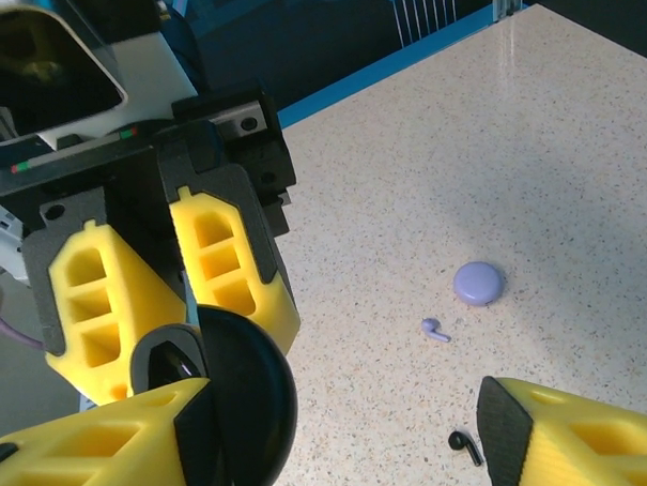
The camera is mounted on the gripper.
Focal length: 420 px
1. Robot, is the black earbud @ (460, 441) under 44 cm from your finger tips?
yes
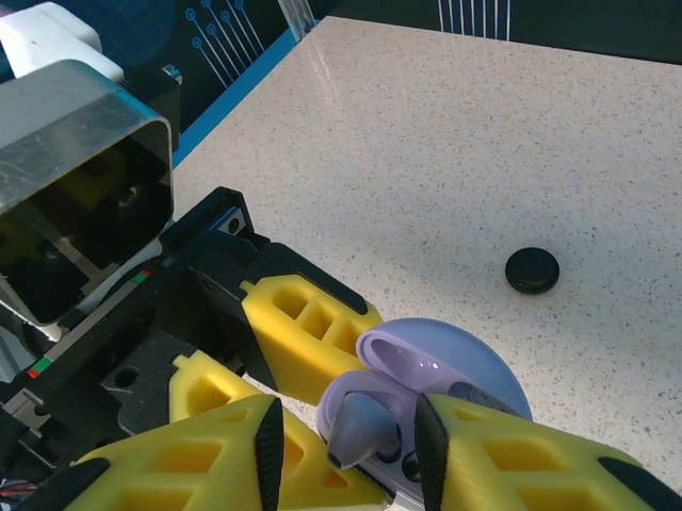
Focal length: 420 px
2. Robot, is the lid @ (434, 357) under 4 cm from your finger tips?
yes
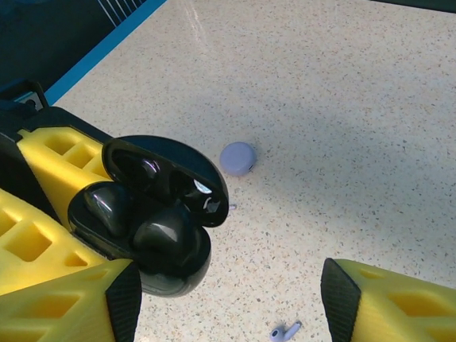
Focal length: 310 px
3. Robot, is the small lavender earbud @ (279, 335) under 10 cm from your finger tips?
no
